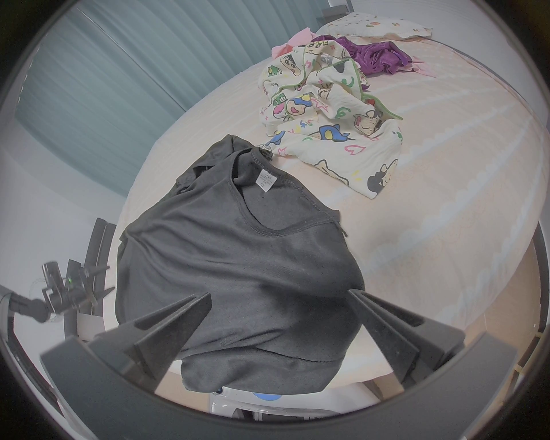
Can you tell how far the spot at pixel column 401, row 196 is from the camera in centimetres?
11.7
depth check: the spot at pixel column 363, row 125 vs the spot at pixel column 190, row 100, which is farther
spot at pixel column 190, row 100
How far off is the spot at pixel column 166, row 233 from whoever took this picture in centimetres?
25.9
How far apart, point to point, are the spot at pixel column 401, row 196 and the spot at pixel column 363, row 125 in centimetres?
9.2
